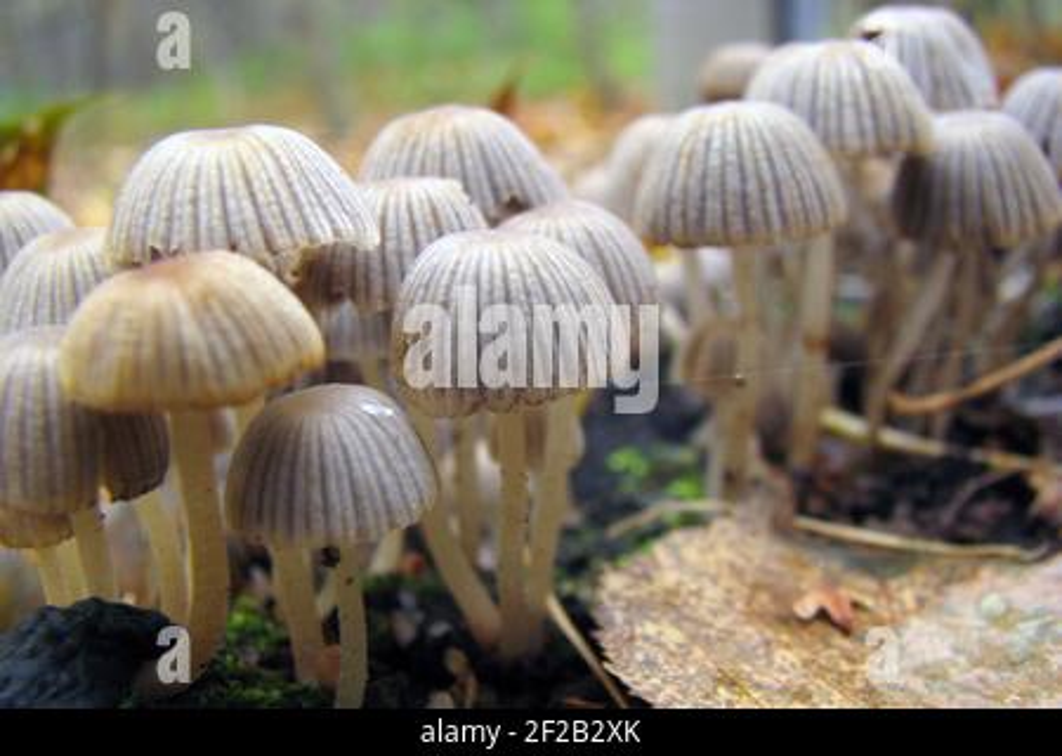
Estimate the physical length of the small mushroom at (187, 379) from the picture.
0.8 inches.

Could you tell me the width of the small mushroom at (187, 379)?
0.5 inches.

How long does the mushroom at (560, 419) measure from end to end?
1.0 inches.

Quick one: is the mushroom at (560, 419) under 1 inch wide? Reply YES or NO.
YES.

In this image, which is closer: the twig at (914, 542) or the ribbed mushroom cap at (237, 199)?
The ribbed mushroom cap.

